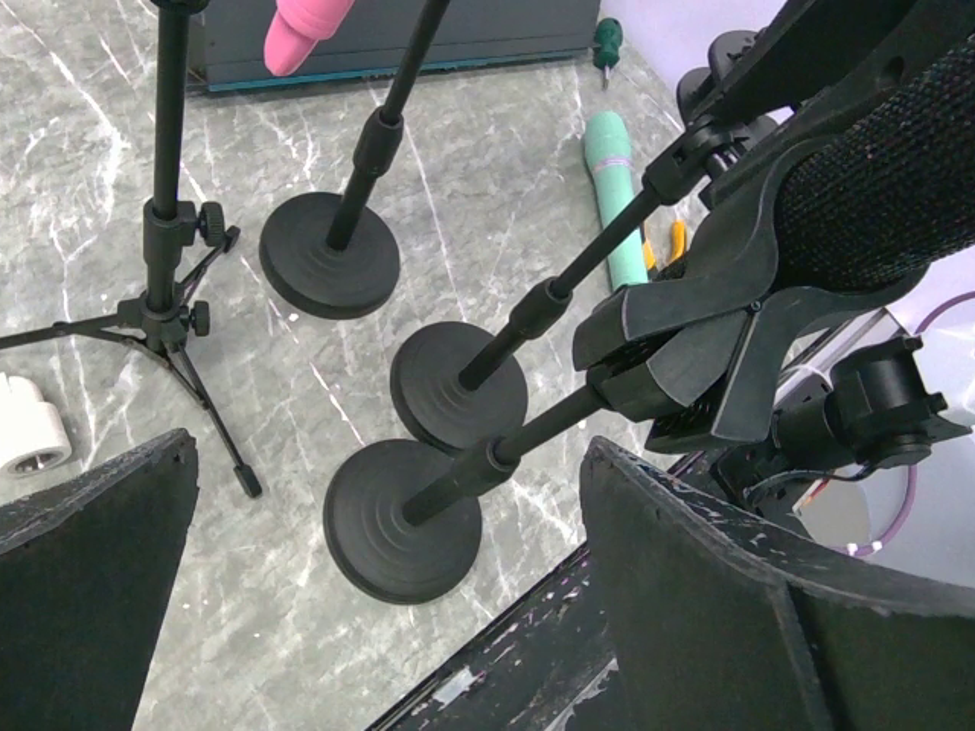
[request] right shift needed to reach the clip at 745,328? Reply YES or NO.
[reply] YES.
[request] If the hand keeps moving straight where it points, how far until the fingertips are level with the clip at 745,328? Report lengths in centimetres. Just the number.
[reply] 3.5
